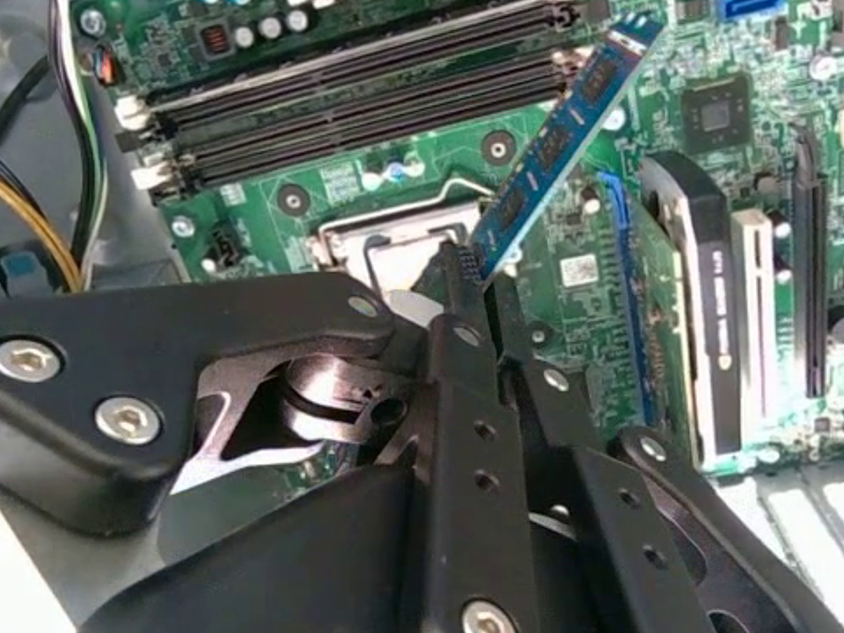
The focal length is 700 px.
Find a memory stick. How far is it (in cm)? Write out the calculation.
Position in the image: (611, 69)
Edge pixels: (477, 260), (648, 16)
Apparent span = sqrt((648 - 477)^2 + (260 - 16)^2) = 298 px
True span: about 6.4 cm
Depth = focal length * true span / apparent span = 700 * 6.4 / 298 = 15.0 cm
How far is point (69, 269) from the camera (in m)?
0.248
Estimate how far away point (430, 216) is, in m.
0.246
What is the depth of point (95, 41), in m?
0.225
